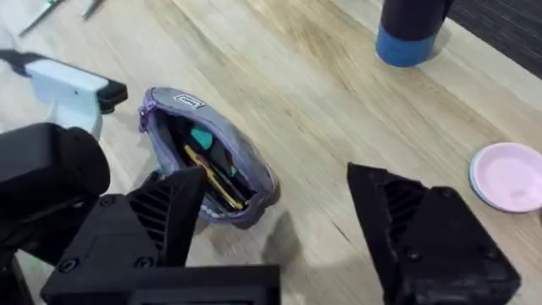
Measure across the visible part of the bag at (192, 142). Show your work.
Physical size ≈ 21.4 cm
Edges: (146, 91), (260, 217)
Size in the image = √((260 - 146)² + (217 - 91)²) = 170 px
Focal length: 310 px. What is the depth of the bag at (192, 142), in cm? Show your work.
Distance = focal length × physical size / size in the image = 310 × 21.4 / 170 = 39.0 cm
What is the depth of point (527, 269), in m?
0.329
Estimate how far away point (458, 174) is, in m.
0.372
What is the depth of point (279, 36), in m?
0.484
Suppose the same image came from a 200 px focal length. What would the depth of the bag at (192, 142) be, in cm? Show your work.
Distance = focal length × physical size / size in the image = 200 × 21.4 / 170 = 25.2 cm
